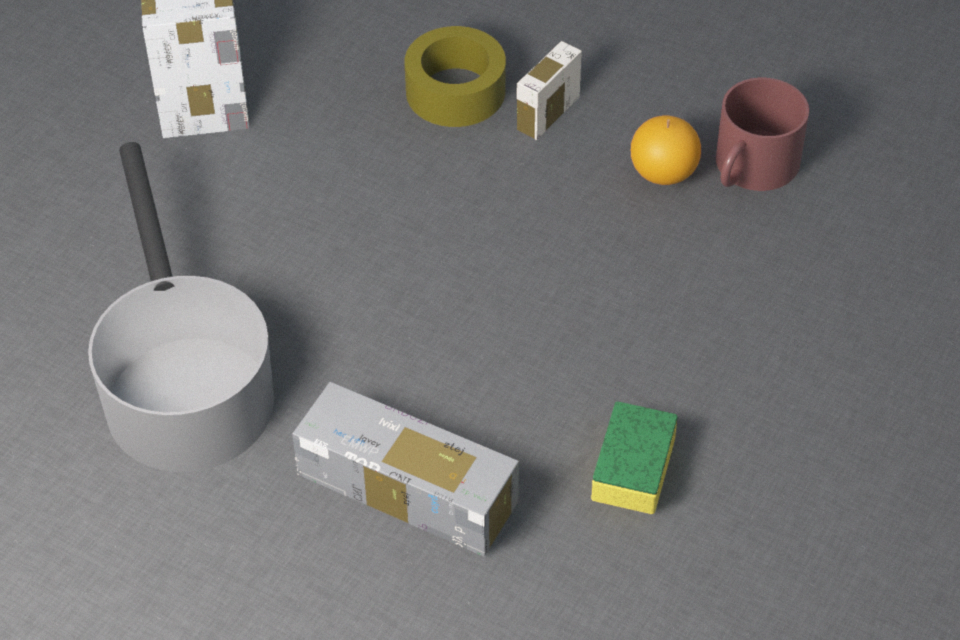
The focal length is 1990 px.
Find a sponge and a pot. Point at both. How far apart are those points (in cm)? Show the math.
Sponge: at (634, 457), depth ≈ 187.3 cm
Pot: at (179, 357), depth ≈ 199.7 cm
Gap in the image plane ≈ 45.6 cm
Depth gap = 199.7 − 187.3 = 12.4 cm
Distance = √(gap in the image plane² + depth gap²) = √(45.6² + 12.4²) = 47.3 cm
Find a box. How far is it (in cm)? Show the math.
Location: (407, 468)
Edges: (302, 421), (510, 513)
Apparent span = √((510 − 302)² + (513 − 421)²) = 227 px
True span ≈ 21.3 cm
Depth = focal length × true span ÷ apparent span = 1990 × 21.3 ÷ 227 = 186.7 cm
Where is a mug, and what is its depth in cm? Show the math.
Location: (761, 118)
Edges: (755, 190), (769, 78)
Apparent span = √((769 − 755)² + (190 − 78)²) = 113 px
True span ≈ 12.2 cm
Depth = focal length × true span ÷ apparent span = 1990 × 12.2 ÷ 113 = 214.8 cm
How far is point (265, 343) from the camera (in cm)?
189.1
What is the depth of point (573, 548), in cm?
185.4
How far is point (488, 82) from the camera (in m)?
2.184
